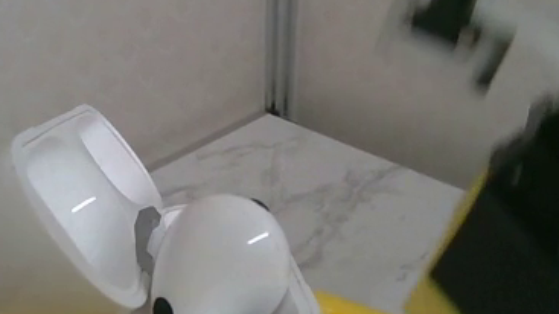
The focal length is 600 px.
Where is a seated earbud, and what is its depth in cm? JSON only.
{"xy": [220, 279], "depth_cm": 6.0}
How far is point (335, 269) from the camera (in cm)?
61.2
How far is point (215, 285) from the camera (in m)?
0.060
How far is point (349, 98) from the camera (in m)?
0.895
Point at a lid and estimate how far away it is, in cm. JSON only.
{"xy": [47, 215], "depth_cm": 5.3}
